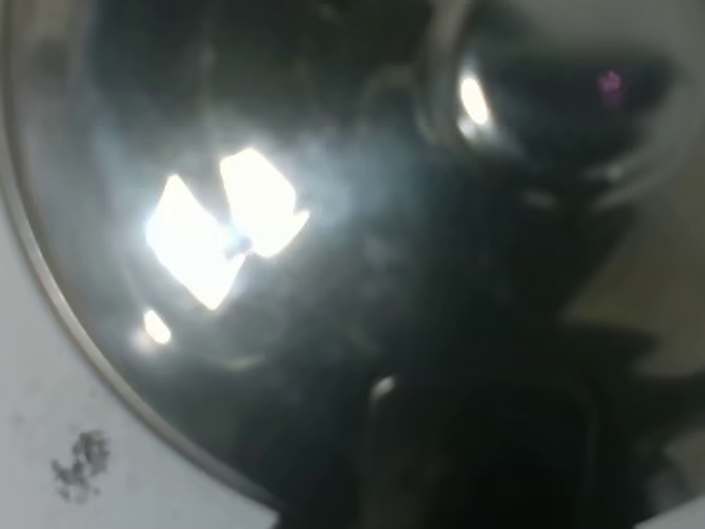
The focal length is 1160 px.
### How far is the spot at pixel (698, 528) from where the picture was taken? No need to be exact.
21 cm

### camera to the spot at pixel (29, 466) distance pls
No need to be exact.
19 cm

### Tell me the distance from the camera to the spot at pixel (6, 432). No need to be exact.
19 cm

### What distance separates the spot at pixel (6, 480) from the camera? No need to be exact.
19 cm

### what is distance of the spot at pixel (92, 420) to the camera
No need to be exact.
19 cm

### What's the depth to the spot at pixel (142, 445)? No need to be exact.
19 cm

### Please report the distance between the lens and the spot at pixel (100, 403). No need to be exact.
19 cm

